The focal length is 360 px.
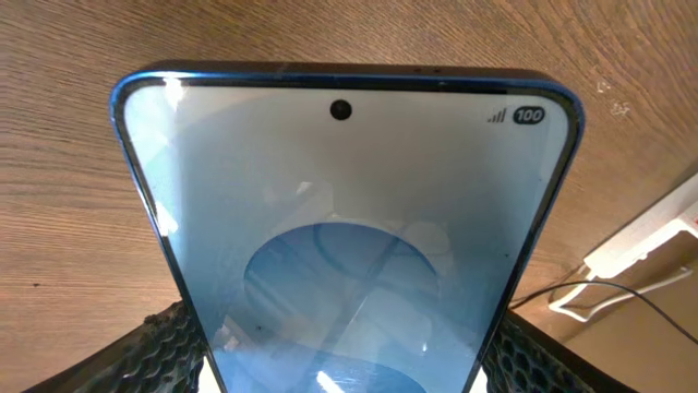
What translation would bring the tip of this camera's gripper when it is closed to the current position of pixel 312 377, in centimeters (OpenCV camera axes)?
(-0.9, 1.6, 0.2)

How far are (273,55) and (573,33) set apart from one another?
0.163m

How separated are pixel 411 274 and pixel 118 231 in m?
0.170

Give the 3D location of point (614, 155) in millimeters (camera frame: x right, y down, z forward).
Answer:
(224, -35, 296)

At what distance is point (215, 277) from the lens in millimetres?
78

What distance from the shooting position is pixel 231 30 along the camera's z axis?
5.34 inches

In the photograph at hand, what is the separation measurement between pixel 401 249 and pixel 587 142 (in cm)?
26.7

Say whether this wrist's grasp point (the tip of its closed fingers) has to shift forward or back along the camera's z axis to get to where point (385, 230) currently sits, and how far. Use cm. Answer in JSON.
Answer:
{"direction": "back", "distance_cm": 2.4}

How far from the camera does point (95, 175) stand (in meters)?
0.157

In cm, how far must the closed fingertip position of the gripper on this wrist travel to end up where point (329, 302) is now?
1.7

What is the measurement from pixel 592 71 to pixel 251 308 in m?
0.243

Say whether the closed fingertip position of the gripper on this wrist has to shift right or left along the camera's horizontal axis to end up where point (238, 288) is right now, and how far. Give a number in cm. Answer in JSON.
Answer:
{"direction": "left", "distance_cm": 2.4}

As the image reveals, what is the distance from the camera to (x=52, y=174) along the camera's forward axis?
0.151 metres

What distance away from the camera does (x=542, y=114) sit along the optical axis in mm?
57

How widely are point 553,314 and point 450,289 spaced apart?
0.627 m

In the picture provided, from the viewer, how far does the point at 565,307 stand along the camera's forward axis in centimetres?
57.7

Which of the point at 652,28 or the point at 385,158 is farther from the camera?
the point at 652,28

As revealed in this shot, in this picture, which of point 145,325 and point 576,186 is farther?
point 576,186

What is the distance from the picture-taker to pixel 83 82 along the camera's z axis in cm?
13.1

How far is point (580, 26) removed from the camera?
0.190 m

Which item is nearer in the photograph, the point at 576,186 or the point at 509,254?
the point at 509,254

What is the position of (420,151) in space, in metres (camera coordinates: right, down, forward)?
(0.012, -0.008, 0.062)

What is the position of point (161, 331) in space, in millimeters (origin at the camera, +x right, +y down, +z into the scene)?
(-39, 28, 73)

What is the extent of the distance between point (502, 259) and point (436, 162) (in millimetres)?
27

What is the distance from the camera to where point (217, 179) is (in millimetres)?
66

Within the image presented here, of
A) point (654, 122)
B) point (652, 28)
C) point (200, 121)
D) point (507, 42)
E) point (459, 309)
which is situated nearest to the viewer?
point (200, 121)

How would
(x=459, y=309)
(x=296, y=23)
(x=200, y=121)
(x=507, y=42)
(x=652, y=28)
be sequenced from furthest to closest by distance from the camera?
(x=652, y=28), (x=507, y=42), (x=296, y=23), (x=459, y=309), (x=200, y=121)
